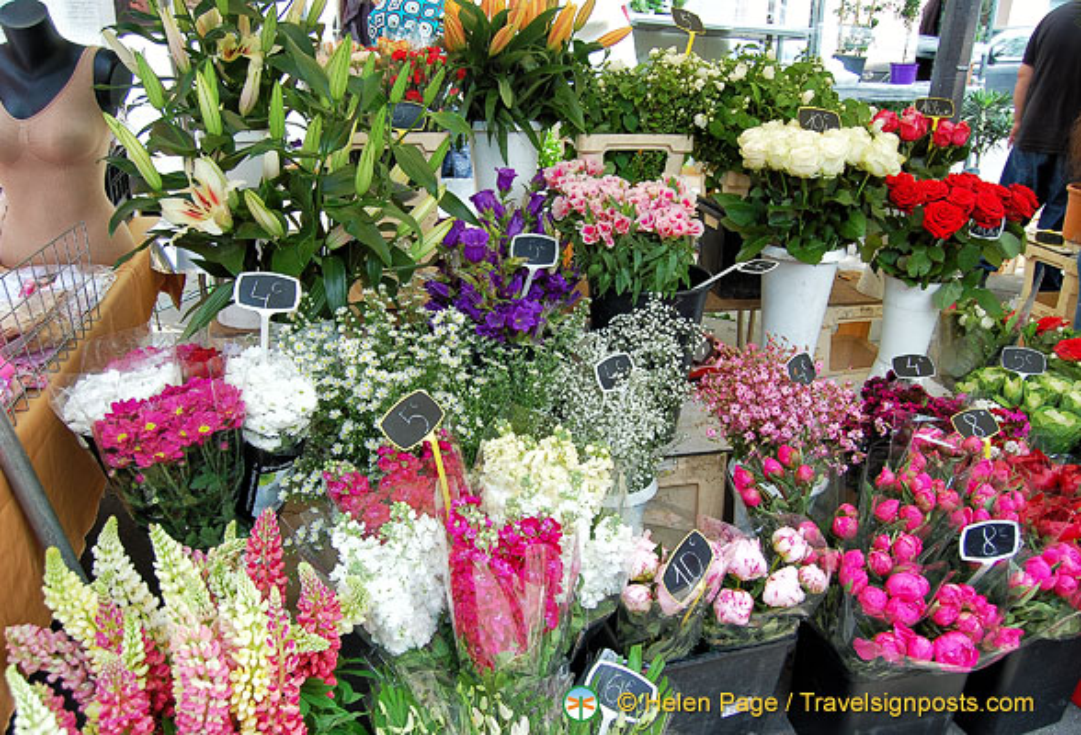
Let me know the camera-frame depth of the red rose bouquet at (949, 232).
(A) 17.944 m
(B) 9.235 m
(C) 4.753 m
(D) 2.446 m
D
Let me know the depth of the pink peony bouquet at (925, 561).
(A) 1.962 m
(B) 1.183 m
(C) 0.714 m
A
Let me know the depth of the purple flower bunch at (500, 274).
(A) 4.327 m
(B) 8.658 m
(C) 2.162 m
C
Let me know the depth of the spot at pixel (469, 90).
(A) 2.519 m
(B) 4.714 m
A
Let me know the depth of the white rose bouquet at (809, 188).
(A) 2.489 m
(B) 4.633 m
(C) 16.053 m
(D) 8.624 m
A
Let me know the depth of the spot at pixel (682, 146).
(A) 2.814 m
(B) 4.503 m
A
